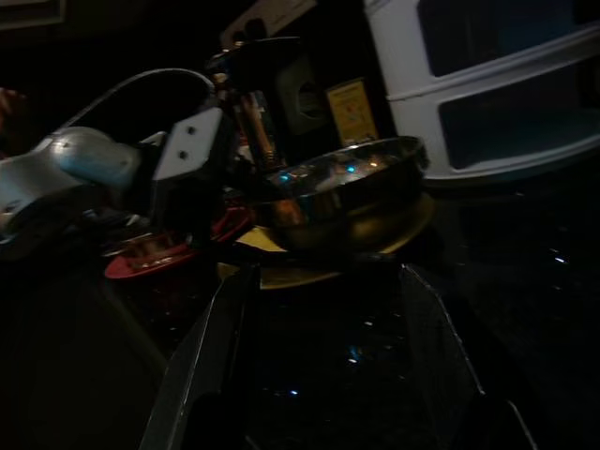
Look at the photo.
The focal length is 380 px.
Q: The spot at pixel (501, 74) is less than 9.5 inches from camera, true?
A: Nope
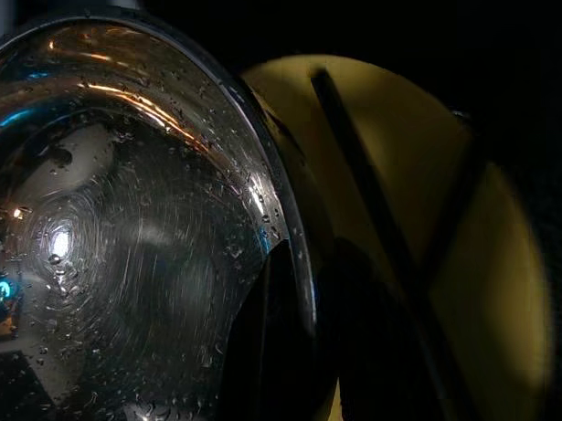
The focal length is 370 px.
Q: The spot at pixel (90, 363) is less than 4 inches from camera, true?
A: Nope
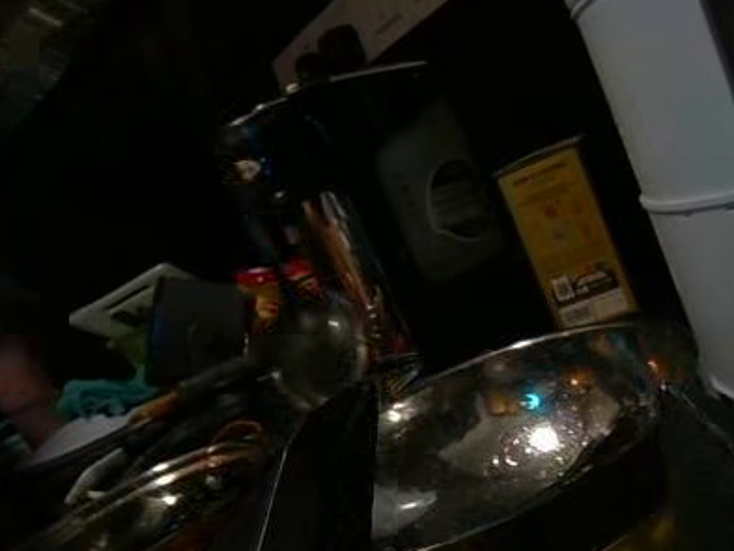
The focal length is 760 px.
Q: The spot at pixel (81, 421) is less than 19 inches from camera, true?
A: Nope
